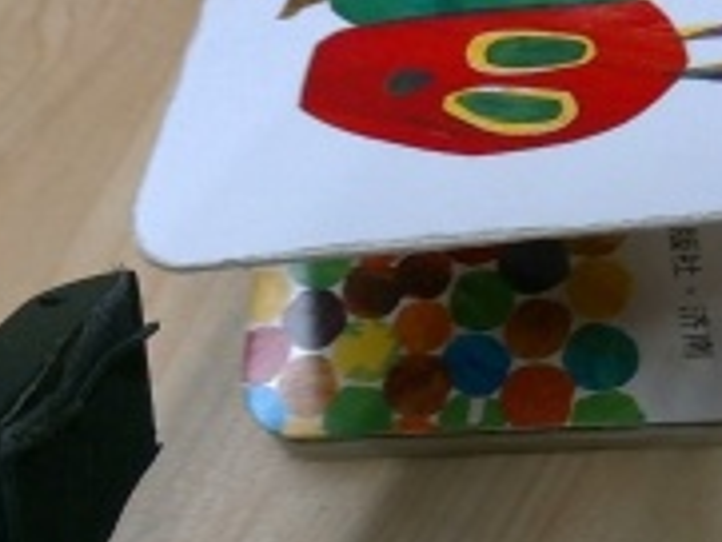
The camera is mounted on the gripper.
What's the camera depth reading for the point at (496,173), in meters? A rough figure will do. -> 0.09
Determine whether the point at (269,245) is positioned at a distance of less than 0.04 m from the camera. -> no
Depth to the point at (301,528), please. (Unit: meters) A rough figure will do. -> 0.13
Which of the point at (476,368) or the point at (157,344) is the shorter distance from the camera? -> point at (476,368)
